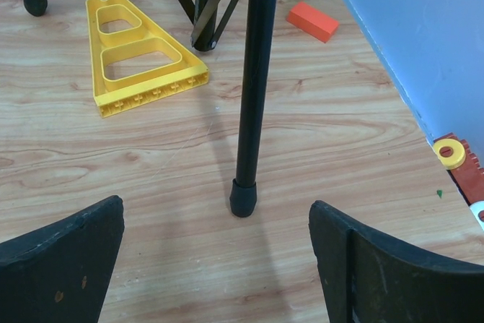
Input: fingertips to the yellow triangle, forward component along the gripper's axis only?
a: 0.070 m b: 0.043 m c: 0.115 m
Output: c
Input: By how much, and which way, is the yellow triangle off to the side of the gripper?
a: right 0.079 m b: left 0.079 m
Output: b
